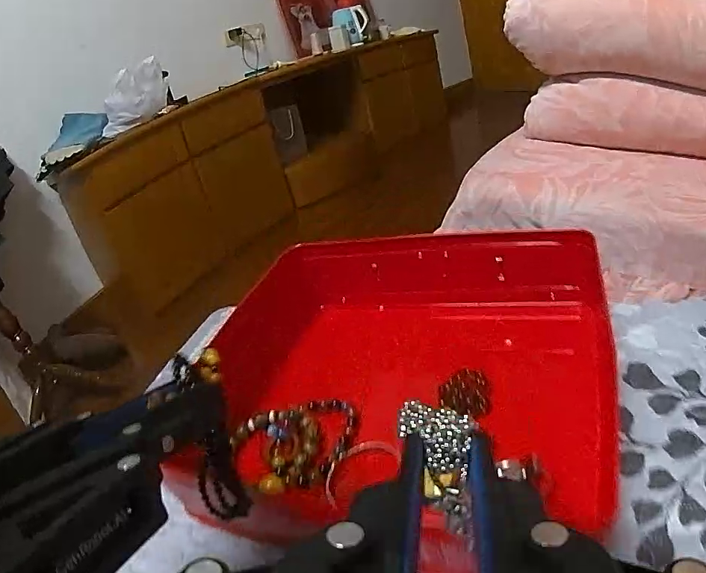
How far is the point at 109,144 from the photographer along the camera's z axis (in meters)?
1.30

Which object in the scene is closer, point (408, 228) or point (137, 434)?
point (137, 434)

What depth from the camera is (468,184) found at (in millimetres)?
742

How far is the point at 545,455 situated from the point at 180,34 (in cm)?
223.2

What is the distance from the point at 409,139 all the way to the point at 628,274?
80.82 inches

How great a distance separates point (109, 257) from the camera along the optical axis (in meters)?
1.50

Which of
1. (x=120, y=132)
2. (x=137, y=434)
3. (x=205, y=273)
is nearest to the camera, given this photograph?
(x=137, y=434)

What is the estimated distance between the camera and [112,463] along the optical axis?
103mm

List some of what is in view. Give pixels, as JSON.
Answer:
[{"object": "silver ball chain", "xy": [436, 427]}, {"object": "brown bead bracelet", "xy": [295, 430]}]

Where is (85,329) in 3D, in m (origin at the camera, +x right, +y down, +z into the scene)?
(-1.115, 0.138, 1.654)

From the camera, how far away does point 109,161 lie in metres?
1.31

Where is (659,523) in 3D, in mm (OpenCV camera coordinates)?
(148, 117, 167)

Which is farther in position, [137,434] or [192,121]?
[192,121]

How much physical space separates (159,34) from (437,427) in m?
2.20

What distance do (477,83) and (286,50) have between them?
2.04 meters

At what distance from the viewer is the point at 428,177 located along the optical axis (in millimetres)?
1998

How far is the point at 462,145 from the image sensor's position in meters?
2.30

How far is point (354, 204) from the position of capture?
1.92m
